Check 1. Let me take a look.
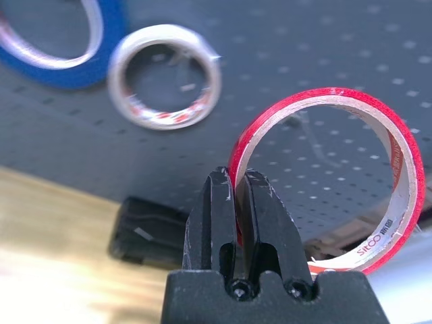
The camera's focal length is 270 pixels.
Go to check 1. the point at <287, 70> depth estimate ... 239 mm
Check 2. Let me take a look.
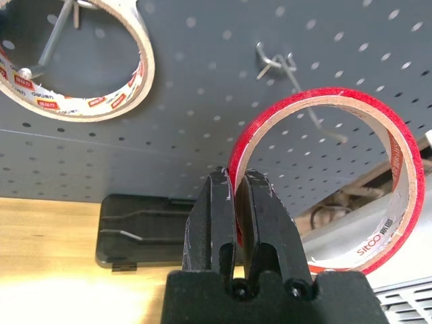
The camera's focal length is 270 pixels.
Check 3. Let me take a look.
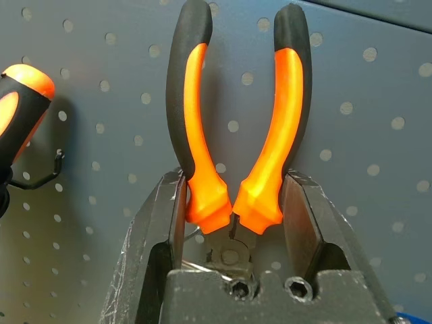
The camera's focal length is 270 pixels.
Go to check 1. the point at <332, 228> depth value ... 440 mm
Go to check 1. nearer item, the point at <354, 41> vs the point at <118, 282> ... the point at <354, 41>
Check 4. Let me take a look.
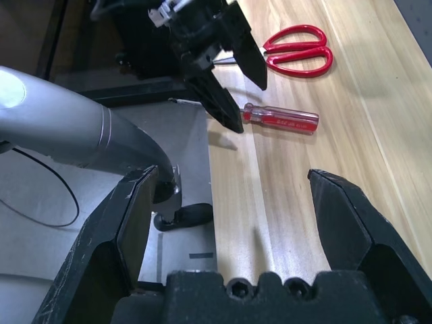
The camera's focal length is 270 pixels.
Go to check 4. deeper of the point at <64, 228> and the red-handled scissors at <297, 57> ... the point at <64, 228>
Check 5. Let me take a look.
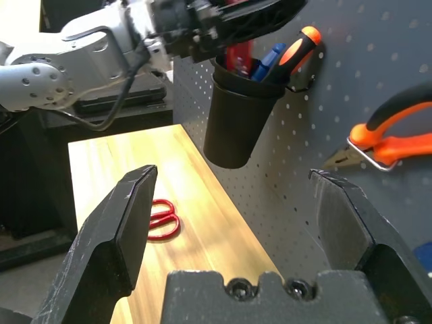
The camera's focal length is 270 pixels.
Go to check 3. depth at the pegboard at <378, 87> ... 122 mm
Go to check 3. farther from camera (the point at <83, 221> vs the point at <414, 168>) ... the point at <83, 221>
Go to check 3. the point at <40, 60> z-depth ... 154 mm
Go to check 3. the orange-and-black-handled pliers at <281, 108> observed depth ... 119 mm
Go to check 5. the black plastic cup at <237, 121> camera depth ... 286 mm
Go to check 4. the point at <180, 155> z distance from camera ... 1007 mm
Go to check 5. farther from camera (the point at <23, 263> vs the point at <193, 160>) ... the point at <23, 263>
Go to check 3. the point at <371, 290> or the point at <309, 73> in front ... the point at <371, 290>
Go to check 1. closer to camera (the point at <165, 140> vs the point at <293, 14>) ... the point at <293, 14>
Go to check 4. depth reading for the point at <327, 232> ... 105 mm
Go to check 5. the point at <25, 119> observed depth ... 663 mm
